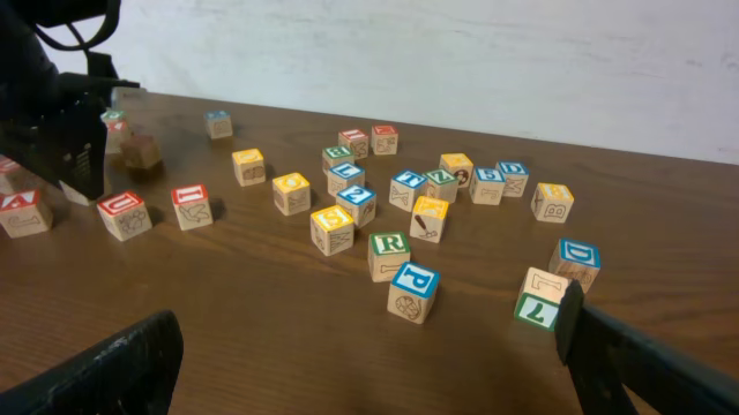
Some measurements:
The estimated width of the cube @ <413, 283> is 3 centimeters.
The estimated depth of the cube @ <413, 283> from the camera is 28 centimeters.
